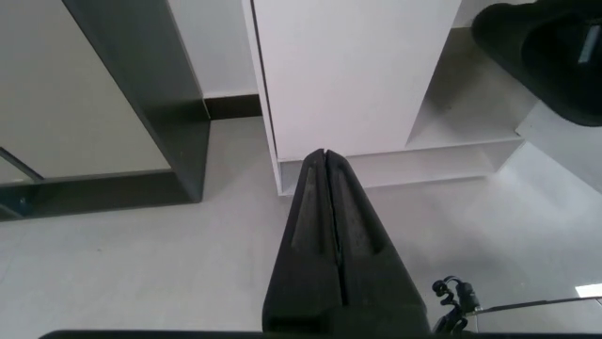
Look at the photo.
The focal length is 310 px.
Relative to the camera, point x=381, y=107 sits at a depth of 0.482 m.
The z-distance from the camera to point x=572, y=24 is 0.378 m.
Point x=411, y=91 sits 0.460 m from the camera.
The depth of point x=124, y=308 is 0.554 m.
